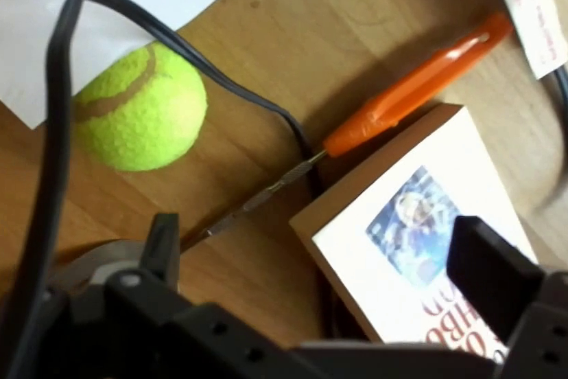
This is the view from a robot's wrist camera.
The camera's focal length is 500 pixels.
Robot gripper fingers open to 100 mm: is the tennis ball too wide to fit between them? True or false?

False.

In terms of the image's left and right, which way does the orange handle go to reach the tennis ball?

Left.

